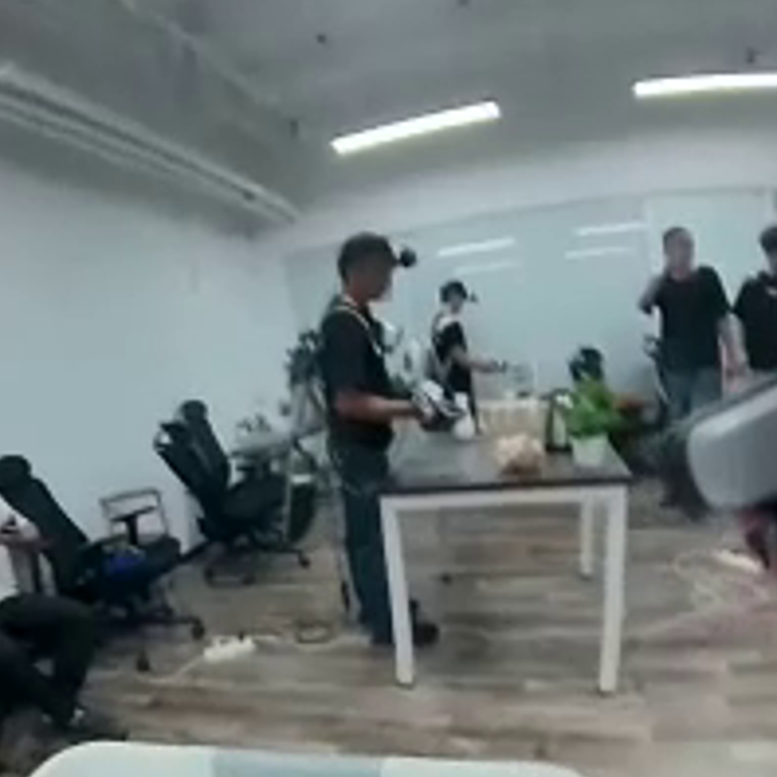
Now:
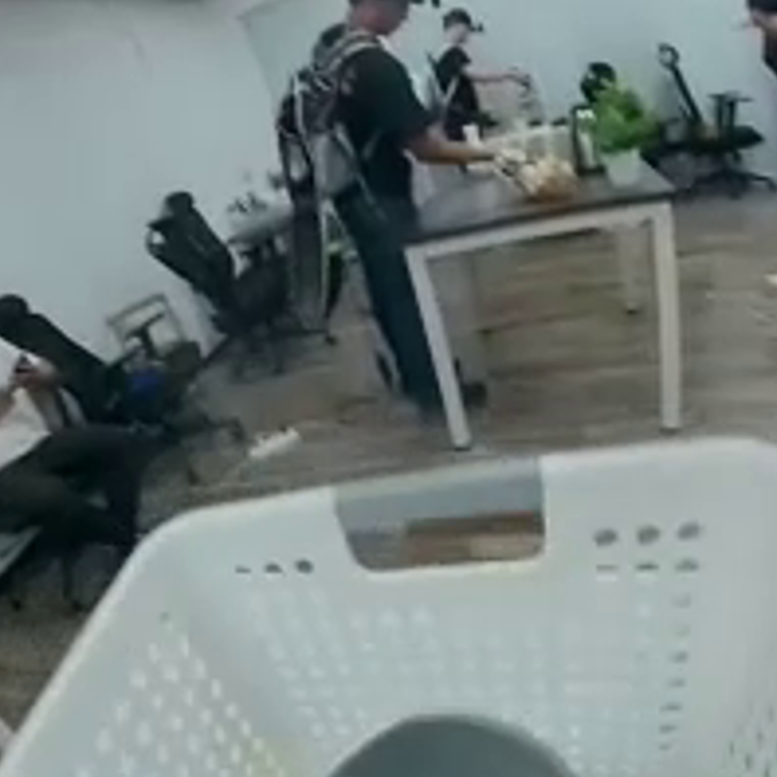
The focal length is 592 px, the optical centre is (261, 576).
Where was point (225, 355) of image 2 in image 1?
[202, 556]
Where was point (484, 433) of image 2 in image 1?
[429, 673]
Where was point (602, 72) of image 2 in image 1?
[591, 356]
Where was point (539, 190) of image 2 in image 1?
[509, 462]
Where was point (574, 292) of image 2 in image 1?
[535, 552]
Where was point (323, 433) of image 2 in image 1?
[278, 647]
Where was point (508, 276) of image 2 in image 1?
[475, 530]
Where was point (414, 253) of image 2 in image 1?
[386, 501]
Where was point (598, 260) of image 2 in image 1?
[561, 526]
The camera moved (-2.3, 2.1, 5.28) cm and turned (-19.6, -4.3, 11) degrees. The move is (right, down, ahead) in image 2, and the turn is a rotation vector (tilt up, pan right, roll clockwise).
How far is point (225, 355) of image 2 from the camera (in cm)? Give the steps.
In image 1: (202, 556)
Lens distortion: too large to triangulate
Depth by eye ≈ 385.8 cm
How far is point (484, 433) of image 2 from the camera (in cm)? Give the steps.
In image 1: (429, 673)
Lens distortion: too large to triangulate
Depth by eye ≈ 206.5 cm
